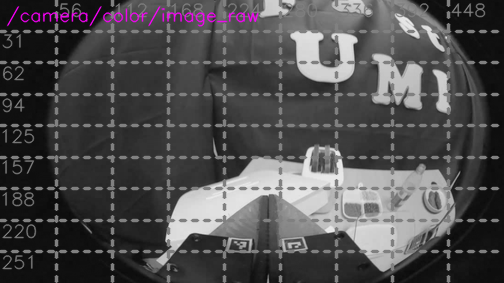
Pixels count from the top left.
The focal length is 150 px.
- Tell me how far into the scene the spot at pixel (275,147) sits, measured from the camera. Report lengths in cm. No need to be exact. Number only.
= 89
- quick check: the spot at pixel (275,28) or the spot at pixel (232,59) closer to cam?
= spot at pixel (275,28)
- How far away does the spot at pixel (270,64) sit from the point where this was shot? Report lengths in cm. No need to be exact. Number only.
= 67
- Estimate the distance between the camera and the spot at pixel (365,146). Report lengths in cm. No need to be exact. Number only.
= 65
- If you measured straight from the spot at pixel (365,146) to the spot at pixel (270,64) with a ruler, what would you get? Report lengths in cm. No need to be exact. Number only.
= 74
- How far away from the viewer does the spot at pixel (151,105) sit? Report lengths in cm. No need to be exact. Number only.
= 58
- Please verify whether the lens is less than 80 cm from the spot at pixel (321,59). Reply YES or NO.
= YES
